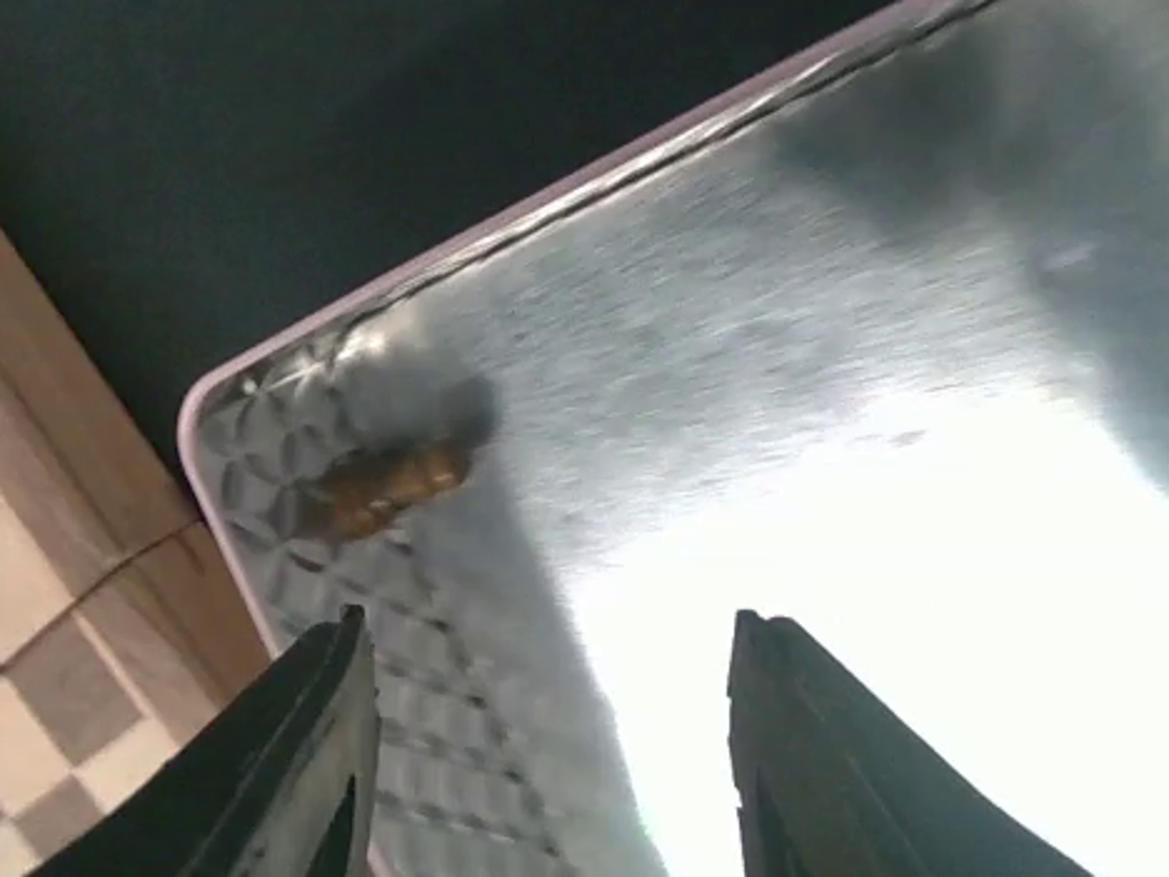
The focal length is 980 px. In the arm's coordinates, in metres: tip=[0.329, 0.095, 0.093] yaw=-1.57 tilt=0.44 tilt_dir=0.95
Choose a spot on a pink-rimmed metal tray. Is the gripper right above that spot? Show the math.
Pink-rimmed metal tray: pixel (935, 480)
Where the gripper would land: (723, 427)
Offset right in the picture ≈ 0.036 m
Offset up in the picture ≈ -0.006 m
Picture right, in the arm's axes = (cos(yaw), sin(yaw)) = (cos(-1.57), sin(-1.57)) = (0.001, -1.000)
Picture up, in the arm's axes = (-sin(yaw), cos(yaw)) = (1.000, 0.001)
Move = offset right * picture right + offset up * picture up = 0.036 * (0.001, -1.000) + (-0.006) * (1.000, 0.001) = (-0.006, -0.036) m
New position = tip + move = (0.329, 0.095) + (-0.006, -0.036) = (0.323, 0.059) m
Distance to move = sqrt((-0.006)^2 + (-0.036)^2) = 0.036 m
Lined up (within 0.02 m)? 0.036 >= 0.02, so no
